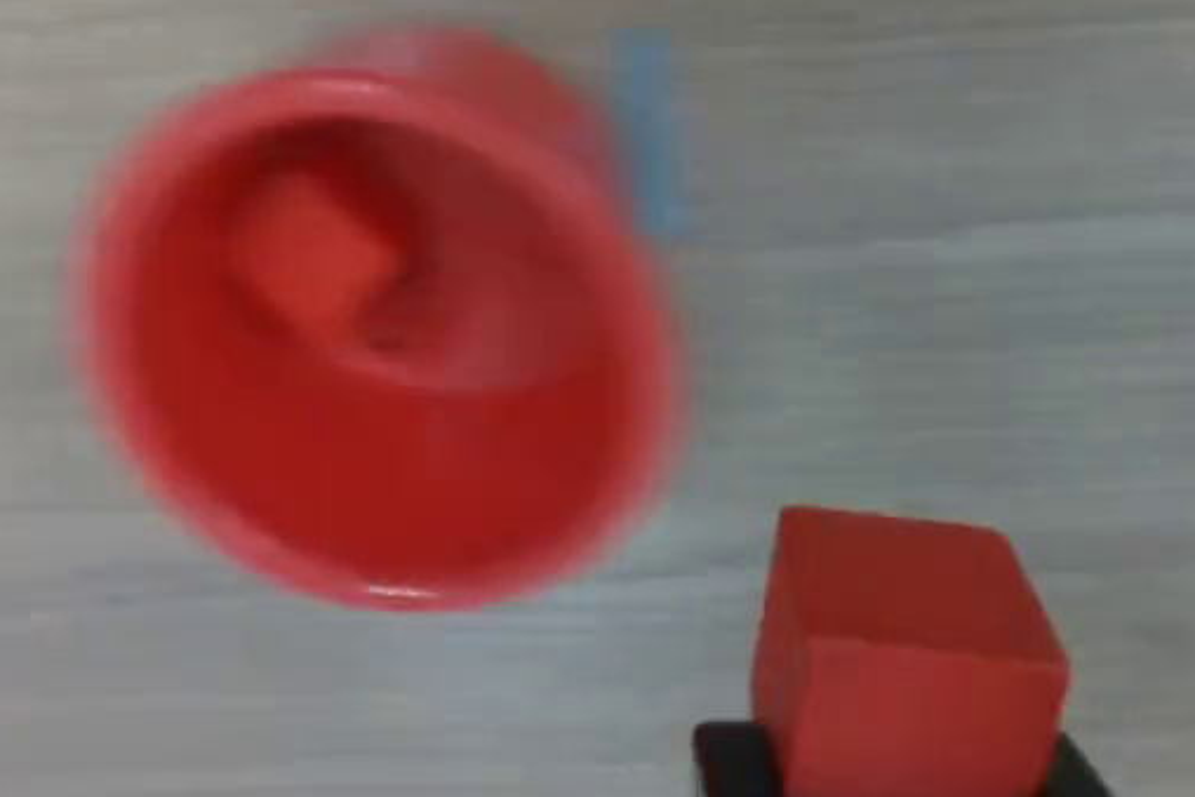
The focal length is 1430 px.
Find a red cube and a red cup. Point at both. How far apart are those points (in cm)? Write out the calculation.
Red cube: at (911, 673), depth: about 13.6 cm
Red cup: at (377, 339), depth: about 29.8 cm
Difference across the image: about 8.0 cm
Depth difference = 29.8 - 13.6 = 16.2 cm
Total distance = sqrt(difference across the image^2 + depth difference^2) = sqrt(8.0^2 + 16.2^2) = 18.1 cm
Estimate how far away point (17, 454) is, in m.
0.328
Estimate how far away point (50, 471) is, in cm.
32.9
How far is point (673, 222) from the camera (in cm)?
29.4
